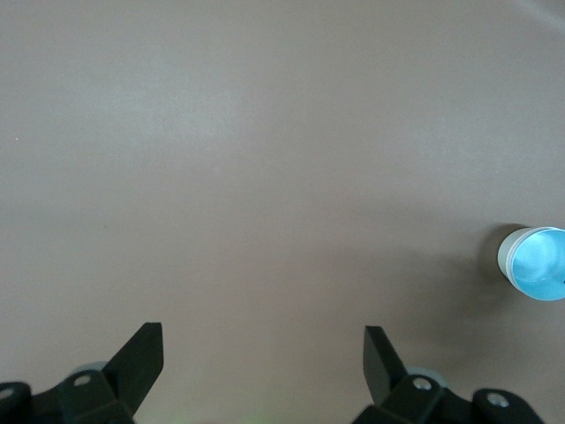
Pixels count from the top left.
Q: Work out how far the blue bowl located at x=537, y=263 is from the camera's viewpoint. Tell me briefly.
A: 58.7 cm or so.
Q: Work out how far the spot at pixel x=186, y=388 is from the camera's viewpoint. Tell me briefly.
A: 65.8 cm or so.
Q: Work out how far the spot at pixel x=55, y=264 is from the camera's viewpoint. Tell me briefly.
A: 62.1 cm or so.
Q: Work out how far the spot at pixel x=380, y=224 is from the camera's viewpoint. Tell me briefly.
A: 60.0 cm or so.
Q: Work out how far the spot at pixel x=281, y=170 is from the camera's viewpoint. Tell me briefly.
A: 58.7 cm or so.
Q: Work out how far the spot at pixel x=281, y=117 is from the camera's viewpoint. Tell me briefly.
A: 57.3 cm or so.
